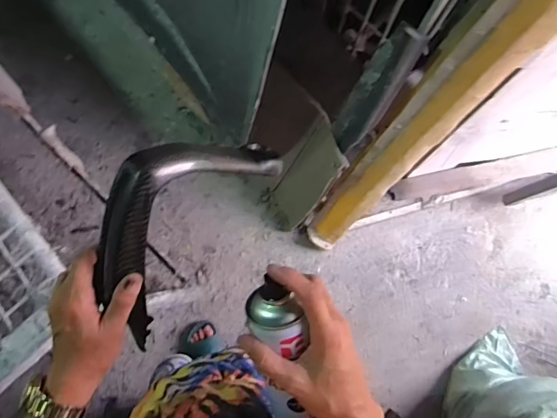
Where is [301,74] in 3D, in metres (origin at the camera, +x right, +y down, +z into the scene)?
(0.070, -0.410, 1.289)

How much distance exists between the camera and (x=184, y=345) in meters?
1.471

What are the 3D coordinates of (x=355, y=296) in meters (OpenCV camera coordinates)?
(0.277, 0.317, 1.527)

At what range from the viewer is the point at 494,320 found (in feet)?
4.957

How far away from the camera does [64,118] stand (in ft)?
5.367

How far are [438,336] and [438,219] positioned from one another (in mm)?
423

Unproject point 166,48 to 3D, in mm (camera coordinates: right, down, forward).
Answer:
(-409, -585, 1543)

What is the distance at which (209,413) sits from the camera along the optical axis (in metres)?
0.443

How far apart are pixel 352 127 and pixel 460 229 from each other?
2.339 feet

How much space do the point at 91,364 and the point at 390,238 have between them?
51.46 inches

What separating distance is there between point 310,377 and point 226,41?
1.093 meters

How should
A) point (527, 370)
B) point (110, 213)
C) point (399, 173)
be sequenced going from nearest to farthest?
point (110, 213), point (399, 173), point (527, 370)

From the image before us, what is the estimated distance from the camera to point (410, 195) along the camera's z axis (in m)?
1.577

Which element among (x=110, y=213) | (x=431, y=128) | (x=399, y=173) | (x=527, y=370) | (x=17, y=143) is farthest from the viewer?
(x=17, y=143)

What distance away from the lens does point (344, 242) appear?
155.7 centimetres

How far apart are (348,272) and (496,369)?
22.77 inches

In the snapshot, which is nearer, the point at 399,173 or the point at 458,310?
the point at 399,173

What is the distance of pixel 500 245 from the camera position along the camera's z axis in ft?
5.128

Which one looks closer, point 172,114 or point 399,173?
point 399,173

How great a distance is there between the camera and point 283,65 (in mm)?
1317

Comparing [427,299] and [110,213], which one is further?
[427,299]

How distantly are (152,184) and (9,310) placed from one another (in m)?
0.460

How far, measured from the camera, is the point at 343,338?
0.371 meters
